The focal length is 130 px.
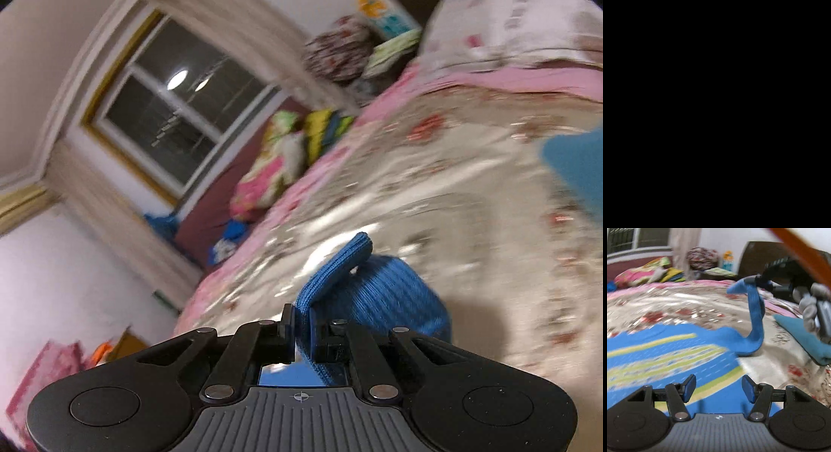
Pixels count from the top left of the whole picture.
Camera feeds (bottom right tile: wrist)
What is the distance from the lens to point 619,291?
2.505 feet

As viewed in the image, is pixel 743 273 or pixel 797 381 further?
pixel 743 273

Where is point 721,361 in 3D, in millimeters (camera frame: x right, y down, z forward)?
(5, 41, 248)

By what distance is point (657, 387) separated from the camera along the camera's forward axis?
0.183 metres

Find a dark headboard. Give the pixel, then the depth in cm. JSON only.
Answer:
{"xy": [754, 260], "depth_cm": 124.6}

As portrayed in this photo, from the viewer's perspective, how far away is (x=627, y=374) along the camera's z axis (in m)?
0.189

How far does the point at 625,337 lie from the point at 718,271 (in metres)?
1.622

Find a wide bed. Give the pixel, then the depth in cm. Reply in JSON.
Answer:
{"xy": [700, 308], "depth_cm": 54.5}

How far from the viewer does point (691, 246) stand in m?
1.726

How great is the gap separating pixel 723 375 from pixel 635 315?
0.415 metres

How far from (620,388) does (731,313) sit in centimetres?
49.5

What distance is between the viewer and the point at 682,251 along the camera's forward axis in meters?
1.656

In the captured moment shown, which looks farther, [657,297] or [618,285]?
[618,285]

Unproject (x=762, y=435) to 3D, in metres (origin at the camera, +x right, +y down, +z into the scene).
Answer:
(0.019, 0.042, 0.043)

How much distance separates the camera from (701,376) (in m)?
0.221

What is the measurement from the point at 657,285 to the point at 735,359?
954 millimetres

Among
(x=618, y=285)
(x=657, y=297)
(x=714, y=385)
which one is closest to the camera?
(x=714, y=385)

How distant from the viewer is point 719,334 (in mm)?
319

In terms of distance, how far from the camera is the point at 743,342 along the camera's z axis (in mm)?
321
